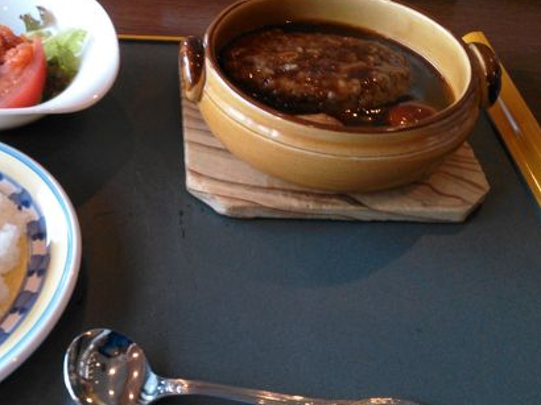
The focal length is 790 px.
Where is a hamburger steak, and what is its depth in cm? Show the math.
Pixel: (316, 70)
Endpoints: (221, 61), (409, 79)
Size in the image = sqrt((409 - 221)^2 + (79 - 61)^2) = 189 px
Actual size ≈ 11.3 cm
Distance = focal length * actual size / size in the image = 790 * 11.3 / 189 = 47.2 cm
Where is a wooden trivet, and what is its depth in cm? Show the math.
Pixel: (301, 203)
Endpoints: (185, 169), (480, 201)
Size in the image = sqrt((480 - 185)^2 + (201 - 169)^2) = 297 px
Actual size ≈ 17.4 cm
Distance = focal length * actual size / size in the image = 790 * 17.4 / 297 = 46.3 cm
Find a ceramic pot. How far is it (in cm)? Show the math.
Pixel: (330, 140)
Endpoints: (182, 82), (494, 100)
Size in the image = sqrt((494 - 182)^2 + (100 - 82)^2) = 313 px
Actual size ≈ 17.5 cm
Distance = focal length * actual size / size in the image = 790 * 17.5 / 313 = 44.2 cm
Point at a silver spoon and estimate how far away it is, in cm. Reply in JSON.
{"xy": [137, 387], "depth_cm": 37.5}
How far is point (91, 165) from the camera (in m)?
0.490
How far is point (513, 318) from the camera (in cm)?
41.5
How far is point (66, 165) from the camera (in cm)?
49.0
